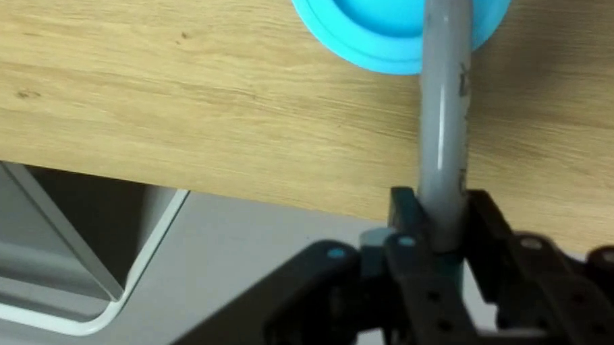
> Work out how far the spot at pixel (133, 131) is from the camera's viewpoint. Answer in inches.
18 inches from the camera.
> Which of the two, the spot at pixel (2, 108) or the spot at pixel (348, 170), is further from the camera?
The spot at pixel (2, 108), by depth.
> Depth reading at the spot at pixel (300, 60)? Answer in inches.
14 inches.
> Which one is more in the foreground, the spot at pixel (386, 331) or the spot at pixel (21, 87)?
The spot at pixel (386, 331) is nearer.
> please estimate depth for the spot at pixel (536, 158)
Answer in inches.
It's roughly 14 inches from the lens.
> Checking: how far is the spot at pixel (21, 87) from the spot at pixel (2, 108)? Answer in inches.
Best guess: 2 inches.
